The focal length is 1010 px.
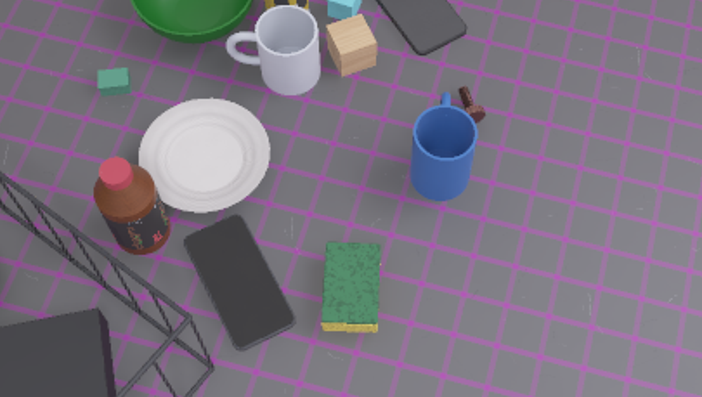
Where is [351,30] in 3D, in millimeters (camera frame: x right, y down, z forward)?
(1, -196, 1189)

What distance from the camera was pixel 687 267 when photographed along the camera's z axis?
1097 millimetres

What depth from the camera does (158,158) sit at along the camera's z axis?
115.5 cm

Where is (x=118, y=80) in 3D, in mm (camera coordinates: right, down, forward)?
(-267, -136, 1194)

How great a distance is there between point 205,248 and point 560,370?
0.401 meters

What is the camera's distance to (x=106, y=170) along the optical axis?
1005 mm

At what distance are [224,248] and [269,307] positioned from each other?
8.5 cm

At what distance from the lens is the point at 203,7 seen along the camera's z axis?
1.255m

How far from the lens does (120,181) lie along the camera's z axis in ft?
3.278

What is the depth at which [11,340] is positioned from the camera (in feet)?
3.363

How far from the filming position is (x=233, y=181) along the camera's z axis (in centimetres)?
114.7

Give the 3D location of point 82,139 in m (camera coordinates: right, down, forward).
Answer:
(-0.305, -0.067, 1.179)

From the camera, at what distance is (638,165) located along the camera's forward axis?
1155 mm

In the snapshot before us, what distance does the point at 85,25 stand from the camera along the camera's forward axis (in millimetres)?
1250

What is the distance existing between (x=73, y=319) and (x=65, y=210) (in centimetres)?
15.5
